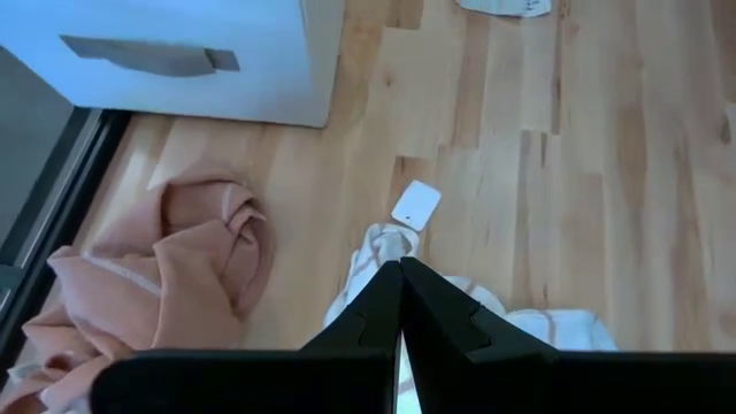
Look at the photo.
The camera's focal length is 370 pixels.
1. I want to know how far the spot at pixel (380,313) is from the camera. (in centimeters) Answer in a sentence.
Relative to the camera, the spot at pixel (380,313) sits at a depth of 6.9cm.
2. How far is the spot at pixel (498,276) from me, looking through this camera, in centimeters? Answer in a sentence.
From the lens, the spot at pixel (498,276) is about 36.0cm away.
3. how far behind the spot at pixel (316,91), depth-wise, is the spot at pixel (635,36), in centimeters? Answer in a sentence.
The depth gap between the spot at pixel (316,91) and the farther spot at pixel (635,36) is 7.6cm.
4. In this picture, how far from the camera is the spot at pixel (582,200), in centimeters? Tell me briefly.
The camera depth at the spot at pixel (582,200) is 38.2cm.
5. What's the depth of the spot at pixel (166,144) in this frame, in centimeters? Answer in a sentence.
Relative to the camera, the spot at pixel (166,144) sits at a depth of 42.6cm.
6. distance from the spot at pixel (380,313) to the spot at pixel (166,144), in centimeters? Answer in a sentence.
The estimated distance from the spot at pixel (166,144) to the spot at pixel (380,313) is 43.9cm.
